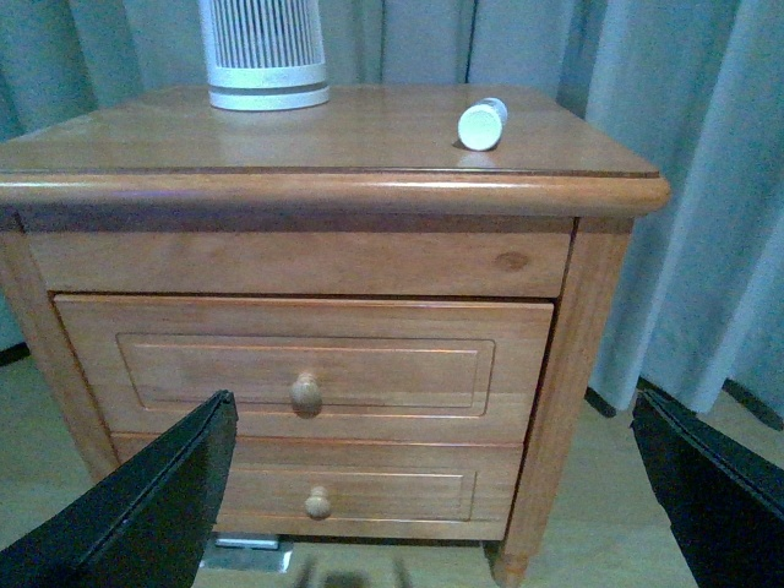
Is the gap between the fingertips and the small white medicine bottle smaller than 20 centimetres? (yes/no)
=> No
